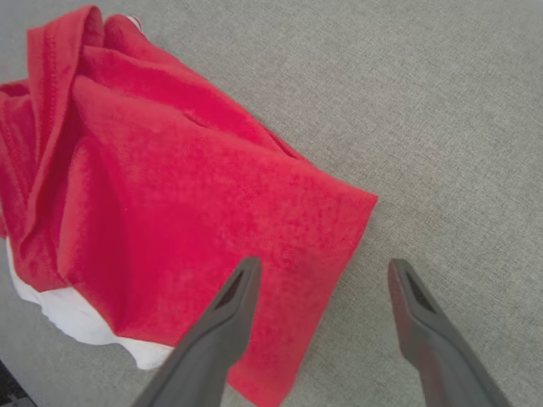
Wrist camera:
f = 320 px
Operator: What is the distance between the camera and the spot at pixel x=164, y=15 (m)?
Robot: That's 0.270 m.
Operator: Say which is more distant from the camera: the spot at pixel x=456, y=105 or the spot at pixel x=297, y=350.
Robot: That's the spot at pixel x=456, y=105.
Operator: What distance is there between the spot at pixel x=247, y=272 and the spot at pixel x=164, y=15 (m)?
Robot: They're about 0.253 m apart.
